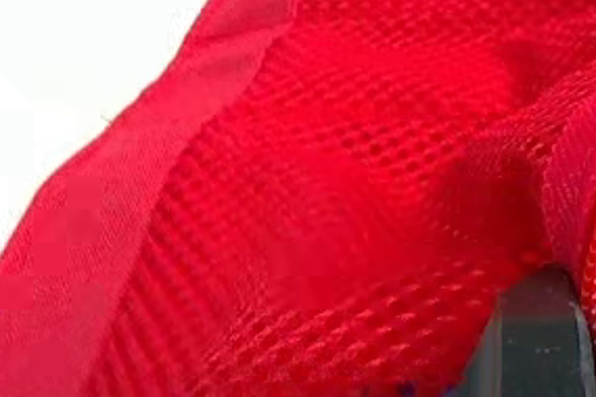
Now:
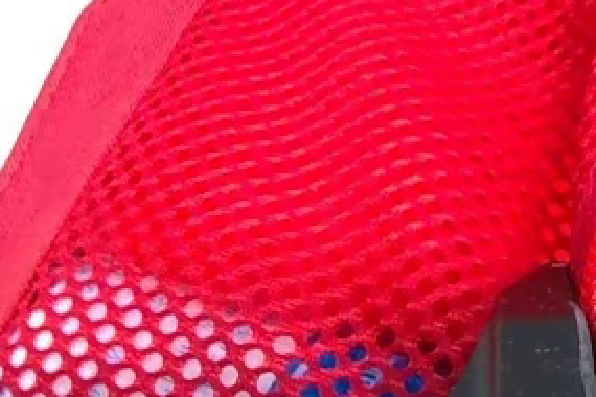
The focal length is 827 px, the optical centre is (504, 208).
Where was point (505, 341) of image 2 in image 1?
on the gripper
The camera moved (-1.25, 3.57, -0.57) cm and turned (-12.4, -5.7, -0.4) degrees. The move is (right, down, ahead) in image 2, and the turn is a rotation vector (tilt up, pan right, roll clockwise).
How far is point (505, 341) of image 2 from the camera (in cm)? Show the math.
In image 1: it moves with the camera, so can't triangulate
Depth ~ 7.2 cm
